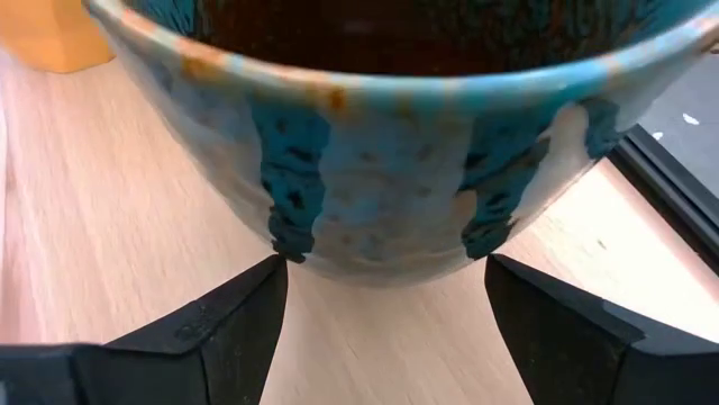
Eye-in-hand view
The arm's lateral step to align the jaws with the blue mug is 6 mm to the left.
